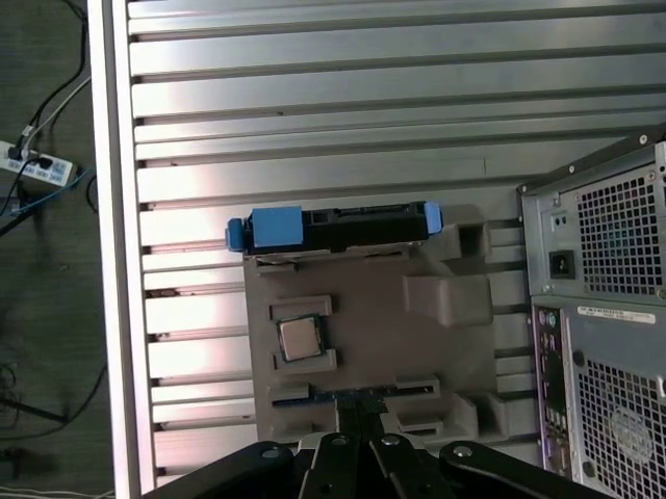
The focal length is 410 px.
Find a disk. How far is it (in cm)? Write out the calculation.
Location: (333, 230)
Edges: (225, 233), (442, 224)
Span in pixels = sqrt((442 - 225)**2 + (233 - 224)**2) = 217 px
Actual span ~ 11.2 cm
Distance from the camera = focal length * actual span / span in pixels = 410 * 11.2 / 217 = 21.2 cm
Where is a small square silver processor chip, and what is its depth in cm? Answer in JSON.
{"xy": [300, 339], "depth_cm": 35.5}
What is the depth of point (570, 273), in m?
0.330
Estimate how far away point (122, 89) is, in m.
0.381
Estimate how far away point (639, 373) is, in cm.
24.7
